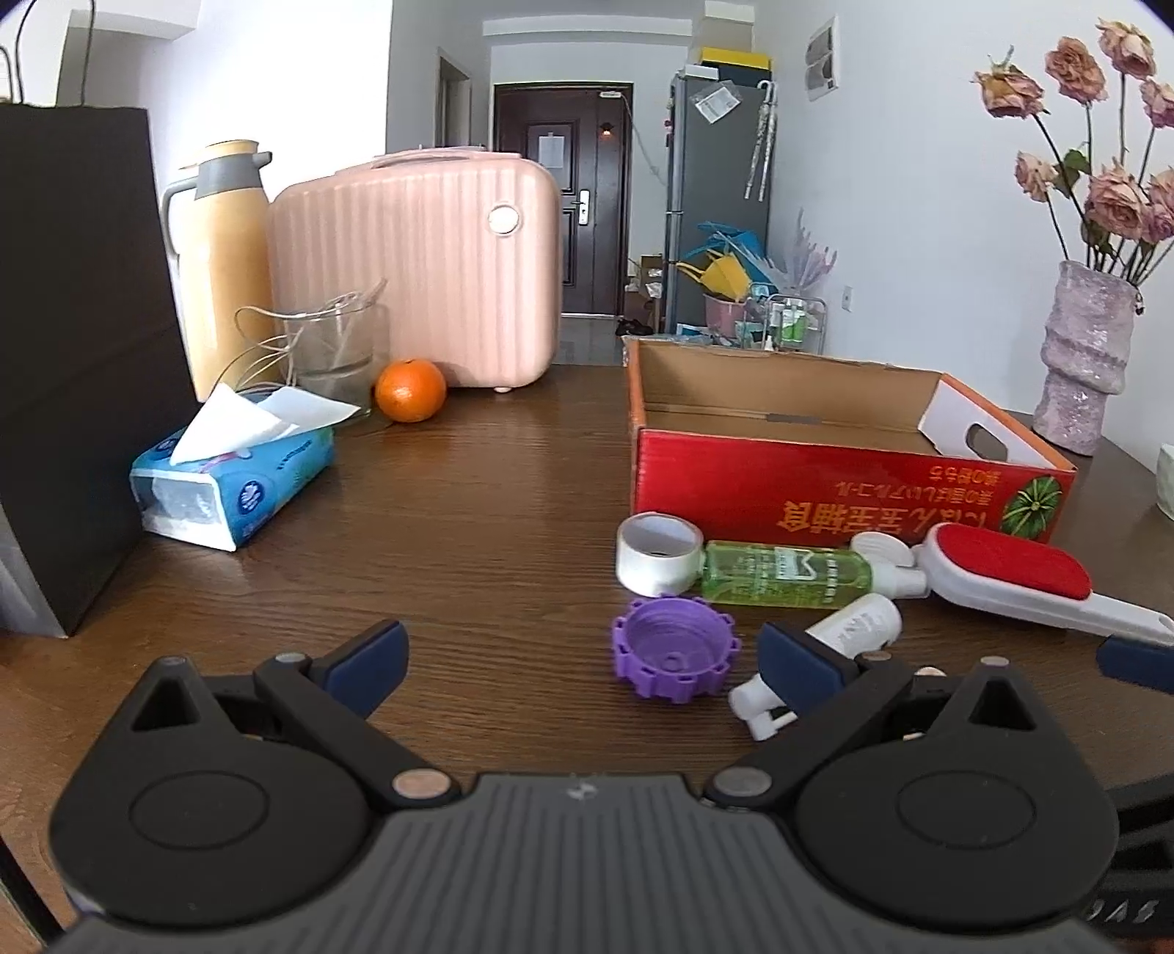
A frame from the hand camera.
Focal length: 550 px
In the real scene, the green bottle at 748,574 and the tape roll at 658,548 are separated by 5.8 centimetres, point to point.
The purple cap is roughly 5.3 centimetres across.
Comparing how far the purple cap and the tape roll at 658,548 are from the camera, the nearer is the purple cap.
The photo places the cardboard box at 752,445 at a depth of 28.5 centimetres.
